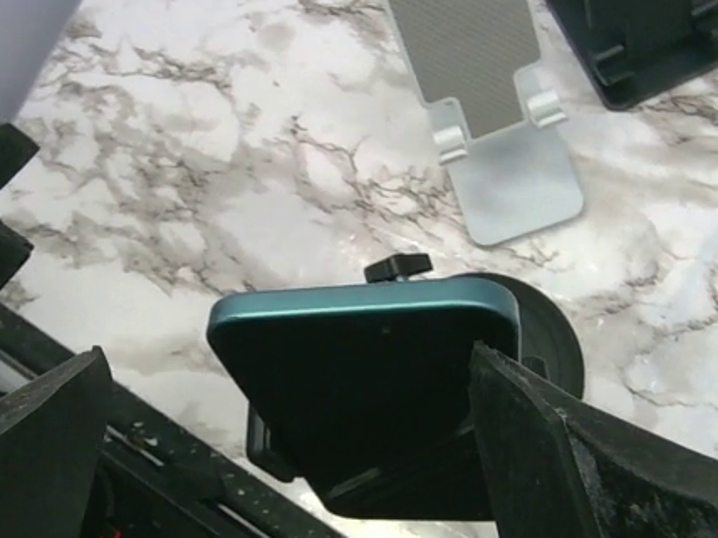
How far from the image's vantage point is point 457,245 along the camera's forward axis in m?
0.400

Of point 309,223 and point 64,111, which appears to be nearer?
point 309,223

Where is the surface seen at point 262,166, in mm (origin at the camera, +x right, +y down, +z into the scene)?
(-67, -71, 454)

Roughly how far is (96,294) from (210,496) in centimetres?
17.1

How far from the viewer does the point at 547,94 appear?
13.60 inches

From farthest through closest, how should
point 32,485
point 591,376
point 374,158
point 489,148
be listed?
1. point 374,158
2. point 489,148
3. point 591,376
4. point 32,485

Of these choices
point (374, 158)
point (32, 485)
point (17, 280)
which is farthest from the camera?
point (17, 280)

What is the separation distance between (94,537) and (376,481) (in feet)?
0.902

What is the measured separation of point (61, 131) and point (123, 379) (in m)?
0.217

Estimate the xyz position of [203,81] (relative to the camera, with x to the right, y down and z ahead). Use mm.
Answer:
(-116, -140, 488)

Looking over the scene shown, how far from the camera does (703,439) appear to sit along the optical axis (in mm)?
338

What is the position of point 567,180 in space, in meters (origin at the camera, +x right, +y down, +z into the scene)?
(0.118, -0.050, 0.384)

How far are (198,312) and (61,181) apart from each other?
0.174 meters

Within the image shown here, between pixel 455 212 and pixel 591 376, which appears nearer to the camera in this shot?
pixel 591 376

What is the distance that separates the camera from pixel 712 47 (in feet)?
1.233

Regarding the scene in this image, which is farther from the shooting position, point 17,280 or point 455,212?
point 17,280

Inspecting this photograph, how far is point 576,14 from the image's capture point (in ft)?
1.324

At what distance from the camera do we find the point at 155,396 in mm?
434

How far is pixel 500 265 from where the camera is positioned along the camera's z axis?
1.278ft

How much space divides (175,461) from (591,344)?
265mm

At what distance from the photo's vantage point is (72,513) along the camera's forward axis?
0.123 m

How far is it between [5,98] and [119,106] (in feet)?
0.461

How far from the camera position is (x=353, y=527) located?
375 millimetres
